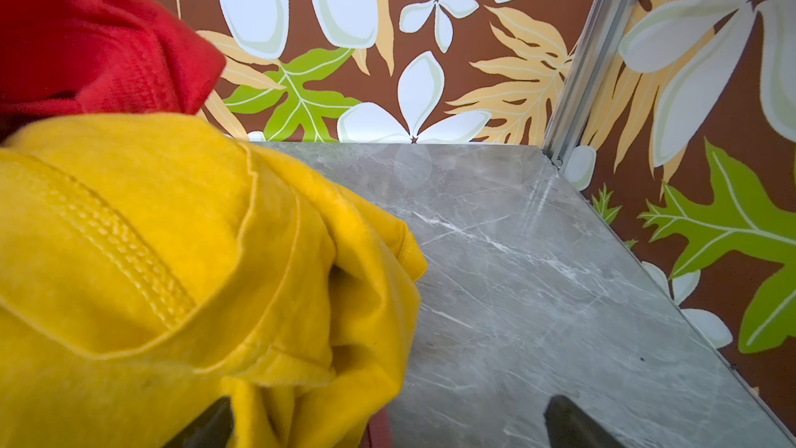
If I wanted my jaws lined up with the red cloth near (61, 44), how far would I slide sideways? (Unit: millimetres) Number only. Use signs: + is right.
-97
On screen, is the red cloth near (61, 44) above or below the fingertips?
above
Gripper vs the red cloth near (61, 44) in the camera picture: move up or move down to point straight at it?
up
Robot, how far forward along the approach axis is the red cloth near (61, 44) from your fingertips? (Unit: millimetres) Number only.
47
